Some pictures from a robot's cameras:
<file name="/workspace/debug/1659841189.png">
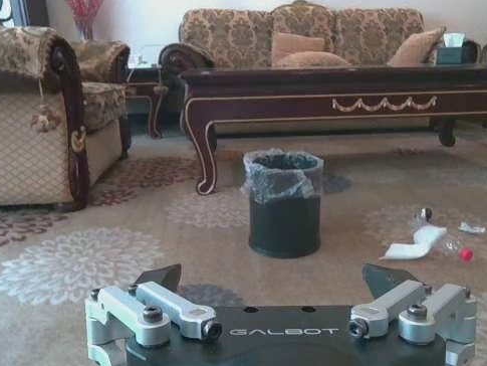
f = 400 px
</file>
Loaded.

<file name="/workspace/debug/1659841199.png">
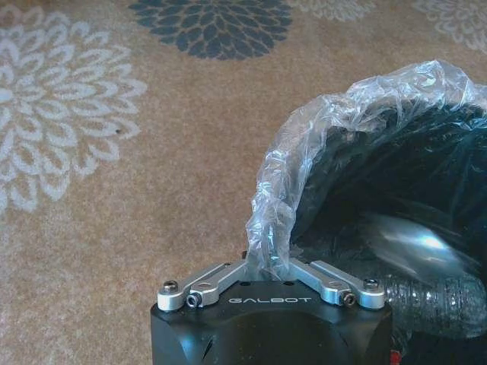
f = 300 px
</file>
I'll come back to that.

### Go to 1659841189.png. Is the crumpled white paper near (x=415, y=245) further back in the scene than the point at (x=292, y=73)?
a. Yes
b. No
b

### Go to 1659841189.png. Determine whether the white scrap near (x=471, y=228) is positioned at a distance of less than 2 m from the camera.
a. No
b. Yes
b

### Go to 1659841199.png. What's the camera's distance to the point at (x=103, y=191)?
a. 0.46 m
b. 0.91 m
a

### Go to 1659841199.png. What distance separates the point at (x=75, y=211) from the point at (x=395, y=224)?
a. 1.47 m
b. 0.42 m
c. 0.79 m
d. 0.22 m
b

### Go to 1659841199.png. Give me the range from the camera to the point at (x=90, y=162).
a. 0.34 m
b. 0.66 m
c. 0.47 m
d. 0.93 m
c

